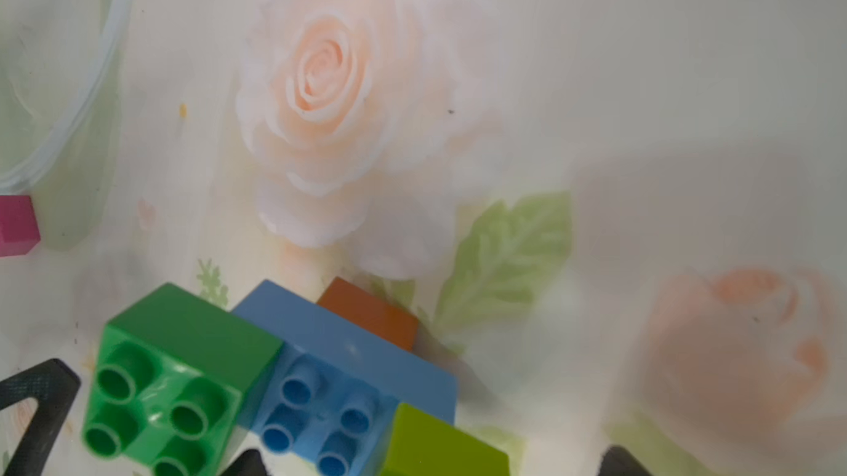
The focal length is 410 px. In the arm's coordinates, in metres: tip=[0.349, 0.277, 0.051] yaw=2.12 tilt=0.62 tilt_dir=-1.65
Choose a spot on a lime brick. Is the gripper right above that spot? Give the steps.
Lime brick: pixel (441, 474)
Going straight down, the gripper lands at: (434, 463)
Error right in the picture ≈ 0.004 m
Error up in the picture ≈ 0.003 m
Picture right, in the arm's axes = (cos(yaw), sin(yaw)) = (cos(2.12), sin(2.12)) = (-0.522, 0.853)
Picture up, in the arm's axes = (-sin(yaw), cos(yaw)) = (-0.853, -0.522)
Move = error right · picture right + error up · picture up = 0.004 · (-0.522, 0.853) + 0.003 · (-0.853, -0.522) = (-0.005, 0.002) m
Target = tip + move = (0.349, 0.277) + (-0.005, 0.002) = (0.344, 0.279) m
Length of the move = √((-0.005)² + 0.002²) = 0.005 m
Lined up (within 0.02 m)? 0.005 < 0.02, so yes
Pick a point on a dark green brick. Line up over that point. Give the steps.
Dark green brick: pixel (171, 352)
Going straight down, the gripper lands at: (434, 463)
Error right in the picture ≈ -0.050 m
Error up in the picture ≈ 0.025 m
Picture right, in the arm's axes = (cos(yaw), sin(yaw)) = (cos(2.12), sin(2.12)) = (-0.522, 0.853)
Picture up, in the arm's axes = (-sin(yaw), cos(yaw)) = (-0.853, -0.522)
Move = error right · picture right + error up · picture up = -0.050 · (-0.522, 0.853) + 0.025 · (-0.853, -0.522) = (0.005, -0.056) m
Target = tip + move = (0.349, 0.277) + (0.005, -0.056) = (0.354, 0.221) m
Length of the move = √(0.005² + (-0.056)²) = 0.056 m
Lined up before the move (within 0.02 m)? 0.056 ≥ 0.02, so no
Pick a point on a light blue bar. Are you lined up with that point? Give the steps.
Light blue bar: pixel (339, 352)
Going straight down, the gripper lands at: (434, 463)
Error right in the picture ≈ -0.030 m
Error up in the picture ≈ 0.017 m
Picture right, in the arm's axes = (cos(yaw), sin(yaw)) = (cos(2.12), sin(2.12)) = (-0.522, 0.853)
Picture up, in the arm's axes = (-sin(yaw), cos(yaw)) = (-0.853, -0.522)
Move = error right · picture right + error up · picture up = -0.030 · (-0.522, 0.853) + 0.017 · (-0.853, -0.522) = (0.001, -0.034) m
Target = tip + move = (0.349, 0.277) + (0.001, -0.034) = (0.350, 0.243) m
Length of the move = √(0.001² + (-0.034)²) = 0.034 m
Lined up (within 0.02 m)? 0.034 ≥ 0.02, so no
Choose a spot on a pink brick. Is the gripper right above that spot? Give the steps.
Pink brick: pixel (8, 226)
Going straight down, the gripper lands at: (434, 463)
Error right in the picture ≈ -0.337 m
Error up in the picture ≈ 0.028 m
Picture right, in the arm's axes = (cos(yaw), sin(yaw)) = (cos(2.12), sin(2.12)) = (-0.522, 0.853)
Picture up, in the arm's axes = (-sin(yaw), cos(yaw)) = (-0.853, -0.522)
Move = error right · picture right + error up · picture up = -0.337 · (-0.522, 0.853) + 0.028 · (-0.853, -0.522) = (0.152, -0.302) m
Target = tip + move = (0.349, 0.277) + (0.152, -0.302) = (0.501, -0.025) m
Length of the move = √(0.152² + (-0.302)²) = 0.338 m
Lined up (within 0.02 m)? 0.338 ≥ 0.02, so no
